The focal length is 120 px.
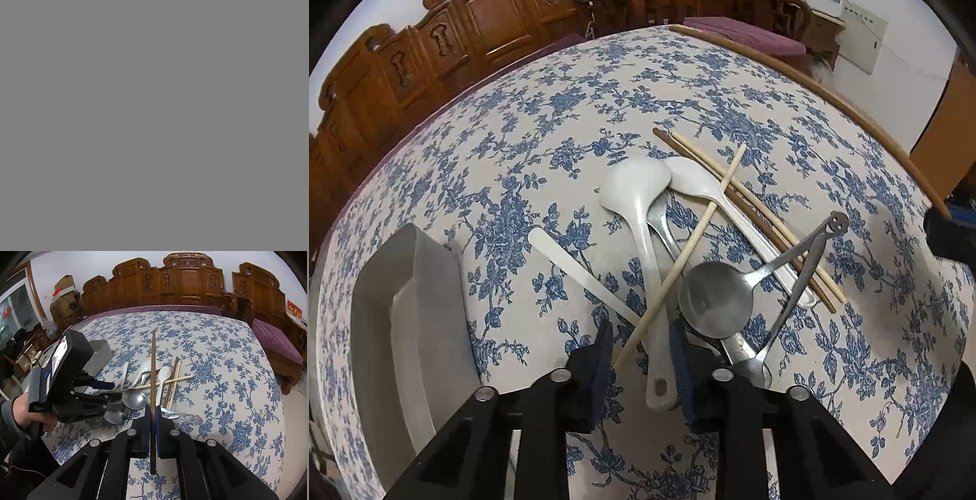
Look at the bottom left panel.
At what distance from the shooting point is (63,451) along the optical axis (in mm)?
180

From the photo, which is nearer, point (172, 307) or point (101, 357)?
point (101, 357)

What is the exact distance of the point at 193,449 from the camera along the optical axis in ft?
0.203

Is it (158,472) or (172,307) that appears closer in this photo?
(158,472)

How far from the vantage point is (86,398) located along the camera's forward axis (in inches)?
6.31

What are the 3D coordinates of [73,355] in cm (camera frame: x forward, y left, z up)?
(10.1, 8.3, 2.6)

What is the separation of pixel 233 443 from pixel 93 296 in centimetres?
214.0

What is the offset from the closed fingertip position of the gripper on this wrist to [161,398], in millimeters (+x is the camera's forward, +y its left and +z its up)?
(111, -16, -1)

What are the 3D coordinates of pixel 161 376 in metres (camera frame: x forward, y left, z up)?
(0.273, -0.019, 0.010)

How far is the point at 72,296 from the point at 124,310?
4.241ft

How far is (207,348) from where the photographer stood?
0.326 metres

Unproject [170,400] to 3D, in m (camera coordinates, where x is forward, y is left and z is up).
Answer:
(0.236, -0.036, -0.040)

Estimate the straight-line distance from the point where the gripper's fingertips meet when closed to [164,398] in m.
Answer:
0.114

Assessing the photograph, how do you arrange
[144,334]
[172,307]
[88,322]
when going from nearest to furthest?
[144,334]
[88,322]
[172,307]

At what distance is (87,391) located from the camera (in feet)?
0.951

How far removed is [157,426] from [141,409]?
146 millimetres

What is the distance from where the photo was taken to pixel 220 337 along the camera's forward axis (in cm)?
35.5

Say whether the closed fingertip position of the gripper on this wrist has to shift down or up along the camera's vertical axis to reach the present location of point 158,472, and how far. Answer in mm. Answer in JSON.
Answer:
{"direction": "down", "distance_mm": 114}

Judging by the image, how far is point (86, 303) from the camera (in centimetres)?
146.1

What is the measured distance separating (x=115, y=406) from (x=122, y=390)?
1.59 inches

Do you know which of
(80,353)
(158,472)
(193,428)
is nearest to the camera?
(80,353)

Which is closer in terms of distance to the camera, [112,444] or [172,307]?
[112,444]

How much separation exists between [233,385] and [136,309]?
1243 mm

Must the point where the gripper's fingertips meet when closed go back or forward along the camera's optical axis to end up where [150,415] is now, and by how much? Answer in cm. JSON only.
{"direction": "back", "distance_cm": 2.2}

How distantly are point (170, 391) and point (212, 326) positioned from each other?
0.368 meters

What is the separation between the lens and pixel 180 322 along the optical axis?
47.0 cm

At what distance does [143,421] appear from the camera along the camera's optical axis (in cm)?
9.5
